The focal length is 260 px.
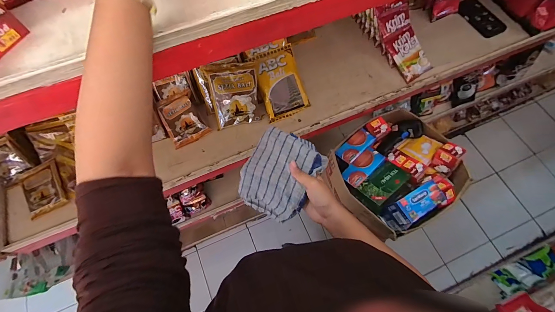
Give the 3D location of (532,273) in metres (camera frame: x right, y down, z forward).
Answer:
(1.257, 0.581, 1.283)

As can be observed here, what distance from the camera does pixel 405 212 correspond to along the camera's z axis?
649 mm

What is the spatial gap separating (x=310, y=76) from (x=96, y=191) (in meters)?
0.656

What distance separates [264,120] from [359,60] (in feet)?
1.152

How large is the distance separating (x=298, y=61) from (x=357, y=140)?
0.301 meters

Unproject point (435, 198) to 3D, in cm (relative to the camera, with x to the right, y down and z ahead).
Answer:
(40.6, 10.9, 66.8)

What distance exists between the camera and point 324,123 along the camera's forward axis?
731mm

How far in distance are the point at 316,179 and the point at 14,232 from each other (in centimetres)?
76.0

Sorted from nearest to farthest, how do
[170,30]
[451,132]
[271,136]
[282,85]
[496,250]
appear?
[170,30], [271,136], [282,85], [496,250], [451,132]

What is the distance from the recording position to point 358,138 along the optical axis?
802 millimetres

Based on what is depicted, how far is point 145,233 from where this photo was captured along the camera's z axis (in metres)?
0.261

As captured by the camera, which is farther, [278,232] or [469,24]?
[278,232]

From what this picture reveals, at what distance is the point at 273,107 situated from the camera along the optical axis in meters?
0.712

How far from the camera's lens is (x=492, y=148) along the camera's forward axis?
5.458 ft

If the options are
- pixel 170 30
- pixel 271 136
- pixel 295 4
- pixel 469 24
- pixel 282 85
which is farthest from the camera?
pixel 469 24

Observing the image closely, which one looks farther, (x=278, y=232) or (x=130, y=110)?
(x=278, y=232)

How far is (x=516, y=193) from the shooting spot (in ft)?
5.123

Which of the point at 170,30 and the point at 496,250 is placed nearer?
the point at 170,30

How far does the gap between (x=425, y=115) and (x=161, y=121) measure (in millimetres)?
1082

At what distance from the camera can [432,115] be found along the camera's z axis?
1166 millimetres

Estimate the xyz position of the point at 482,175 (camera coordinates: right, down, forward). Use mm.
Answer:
(1278, 121, 1624)

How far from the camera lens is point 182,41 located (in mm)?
322

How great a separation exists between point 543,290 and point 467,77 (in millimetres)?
855
